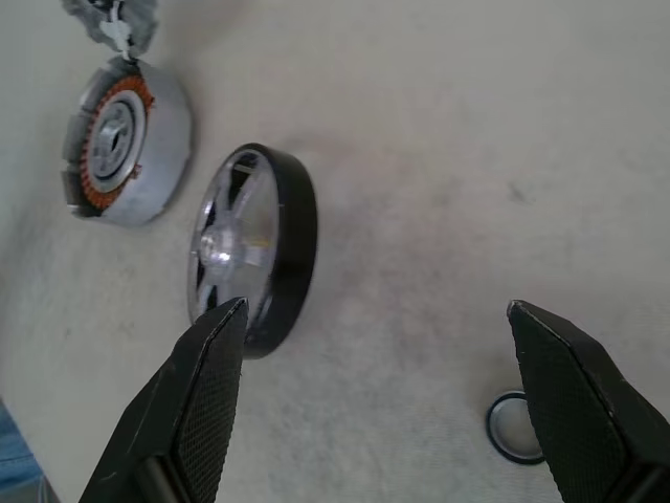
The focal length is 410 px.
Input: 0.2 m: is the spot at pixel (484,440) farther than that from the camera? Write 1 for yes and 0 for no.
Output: 0
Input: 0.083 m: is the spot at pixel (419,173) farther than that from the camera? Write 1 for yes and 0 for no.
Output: 1
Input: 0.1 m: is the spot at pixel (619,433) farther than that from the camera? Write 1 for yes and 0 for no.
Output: 0
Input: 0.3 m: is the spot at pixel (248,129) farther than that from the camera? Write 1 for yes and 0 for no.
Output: 0
